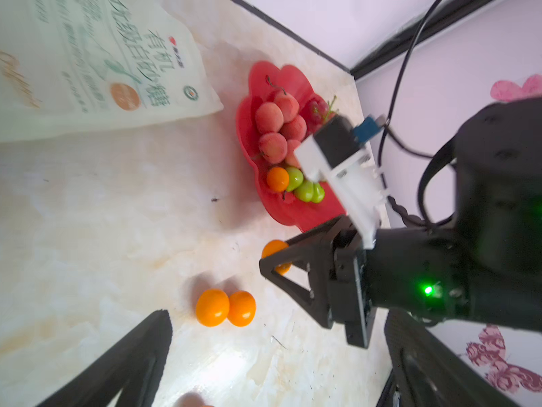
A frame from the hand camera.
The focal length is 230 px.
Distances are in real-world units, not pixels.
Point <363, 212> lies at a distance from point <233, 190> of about 0.173 meters.
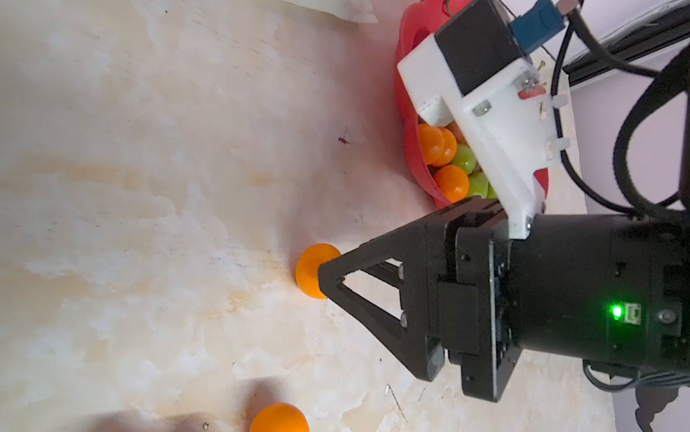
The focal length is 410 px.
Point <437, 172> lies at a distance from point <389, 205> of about 0.063 meters.
